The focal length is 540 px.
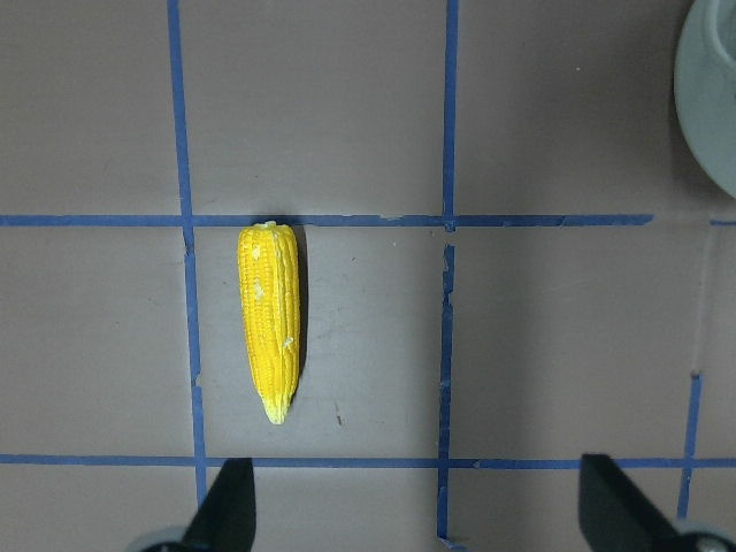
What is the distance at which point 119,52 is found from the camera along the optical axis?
0.394 m

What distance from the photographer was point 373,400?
1.489ft

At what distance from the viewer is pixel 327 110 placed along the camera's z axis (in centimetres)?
40.2

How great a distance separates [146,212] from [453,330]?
0.857 feet

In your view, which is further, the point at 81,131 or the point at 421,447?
the point at 421,447

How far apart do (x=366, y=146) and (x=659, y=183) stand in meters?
0.226

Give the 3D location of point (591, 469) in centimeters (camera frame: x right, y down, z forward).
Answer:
(4.9, 4.5, 12.3)

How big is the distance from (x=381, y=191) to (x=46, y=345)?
30.6 centimetres

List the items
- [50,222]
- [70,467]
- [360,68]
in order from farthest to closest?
[70,467]
[50,222]
[360,68]

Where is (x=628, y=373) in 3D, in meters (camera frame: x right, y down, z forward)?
(0.208, 0.082, 0.445)

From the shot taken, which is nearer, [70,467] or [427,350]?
[427,350]

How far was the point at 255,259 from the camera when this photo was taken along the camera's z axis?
15.35 inches

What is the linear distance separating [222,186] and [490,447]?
0.310 meters

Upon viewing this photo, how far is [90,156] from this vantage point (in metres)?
0.411

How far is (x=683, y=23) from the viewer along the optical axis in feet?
1.270

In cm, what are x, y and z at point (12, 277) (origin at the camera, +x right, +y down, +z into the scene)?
(-29.6, 0.3, 43.4)

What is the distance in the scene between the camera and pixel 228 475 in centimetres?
12.2

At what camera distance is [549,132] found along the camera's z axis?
0.404 m

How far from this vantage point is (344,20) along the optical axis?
0.388m

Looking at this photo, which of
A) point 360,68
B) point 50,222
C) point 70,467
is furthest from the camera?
point 70,467

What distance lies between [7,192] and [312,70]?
0.257m

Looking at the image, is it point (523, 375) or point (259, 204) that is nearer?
point (259, 204)

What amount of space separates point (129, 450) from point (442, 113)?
1.265ft
